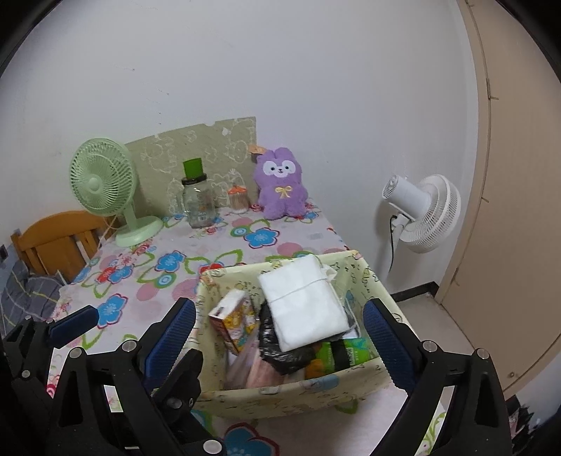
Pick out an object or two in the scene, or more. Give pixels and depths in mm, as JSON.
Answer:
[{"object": "purple plush toy", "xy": [280, 189], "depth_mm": 565}, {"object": "green packet", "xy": [345, 353], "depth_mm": 206}, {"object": "fabric bin", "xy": [288, 389], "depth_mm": 124}, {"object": "small carton", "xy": [235, 319], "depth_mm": 215}, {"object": "green fan", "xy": [105, 189], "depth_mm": 392}, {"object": "white folded cloth", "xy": [305, 301], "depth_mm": 205}]

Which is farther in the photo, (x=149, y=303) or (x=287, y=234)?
(x=287, y=234)

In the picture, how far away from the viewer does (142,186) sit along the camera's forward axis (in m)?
0.618

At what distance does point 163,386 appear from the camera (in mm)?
73

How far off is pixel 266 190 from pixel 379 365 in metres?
0.511

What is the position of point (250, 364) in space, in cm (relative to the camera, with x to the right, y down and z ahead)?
(-3.1, 13.2, 20.3)

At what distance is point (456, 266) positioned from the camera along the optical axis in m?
0.926

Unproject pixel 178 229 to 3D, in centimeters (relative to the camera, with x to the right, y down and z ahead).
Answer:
(-28.8, -3.1, 57.8)

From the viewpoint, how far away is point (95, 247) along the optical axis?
0.651 meters

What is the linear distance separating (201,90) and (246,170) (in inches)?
11.97

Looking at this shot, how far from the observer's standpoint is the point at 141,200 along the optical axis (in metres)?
0.640

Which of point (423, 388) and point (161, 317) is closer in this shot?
point (423, 388)

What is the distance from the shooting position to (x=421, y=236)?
22.51 inches

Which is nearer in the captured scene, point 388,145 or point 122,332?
point 122,332

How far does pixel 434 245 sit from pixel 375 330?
63.9 cm

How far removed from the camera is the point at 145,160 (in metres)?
0.578

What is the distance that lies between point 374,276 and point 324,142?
1.827 feet

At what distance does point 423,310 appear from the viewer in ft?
3.522
